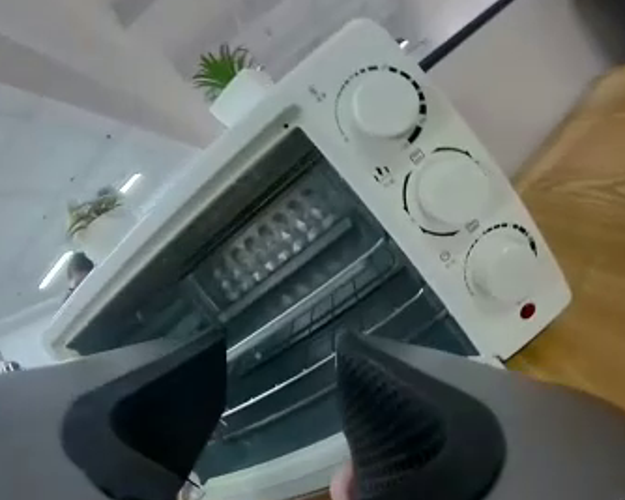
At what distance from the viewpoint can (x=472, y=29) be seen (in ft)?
1.284

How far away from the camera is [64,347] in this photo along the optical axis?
0.226 m

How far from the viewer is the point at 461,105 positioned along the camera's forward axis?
41.1 centimetres

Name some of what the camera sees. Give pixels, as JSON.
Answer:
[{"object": "metal wire rack", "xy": [305, 304]}]

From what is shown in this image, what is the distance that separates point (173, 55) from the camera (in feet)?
9.340

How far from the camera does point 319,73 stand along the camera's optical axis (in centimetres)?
14.4

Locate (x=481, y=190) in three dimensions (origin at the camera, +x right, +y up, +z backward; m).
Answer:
(0.098, 0.031, -0.149)

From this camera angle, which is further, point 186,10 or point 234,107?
point 186,10

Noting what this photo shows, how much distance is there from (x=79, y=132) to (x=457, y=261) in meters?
4.402

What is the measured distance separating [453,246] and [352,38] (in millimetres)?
138

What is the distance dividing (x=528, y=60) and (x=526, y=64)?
0.42 inches

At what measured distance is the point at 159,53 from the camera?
8.735 ft

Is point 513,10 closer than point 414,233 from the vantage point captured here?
No

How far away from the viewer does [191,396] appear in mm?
91

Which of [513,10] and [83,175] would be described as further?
[83,175]

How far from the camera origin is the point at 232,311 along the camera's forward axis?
0.448m

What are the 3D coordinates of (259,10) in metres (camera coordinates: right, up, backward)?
(-0.705, 3.379, -3.079)

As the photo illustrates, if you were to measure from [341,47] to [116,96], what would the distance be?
179.9 cm
